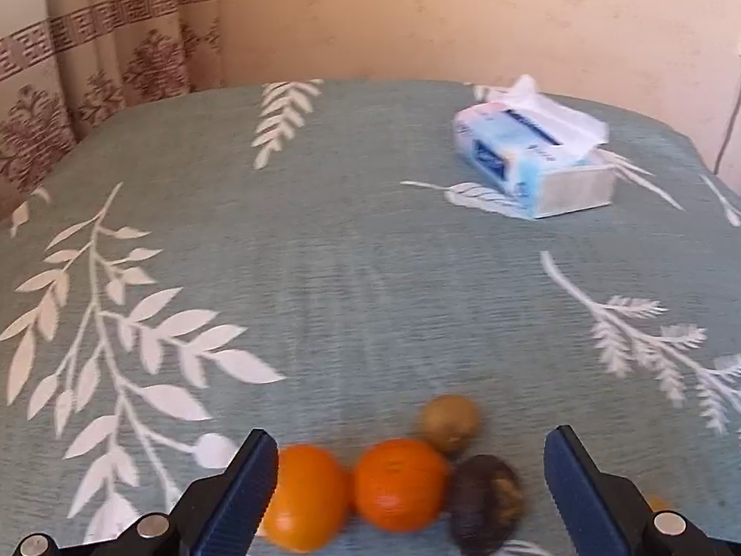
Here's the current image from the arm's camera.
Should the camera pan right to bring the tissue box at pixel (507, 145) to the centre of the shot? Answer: Yes.
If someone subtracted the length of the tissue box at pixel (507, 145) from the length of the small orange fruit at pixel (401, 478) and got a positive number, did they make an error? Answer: Yes.
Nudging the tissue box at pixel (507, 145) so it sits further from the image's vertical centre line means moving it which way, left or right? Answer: Right.
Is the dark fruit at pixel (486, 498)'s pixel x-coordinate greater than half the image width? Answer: Yes.
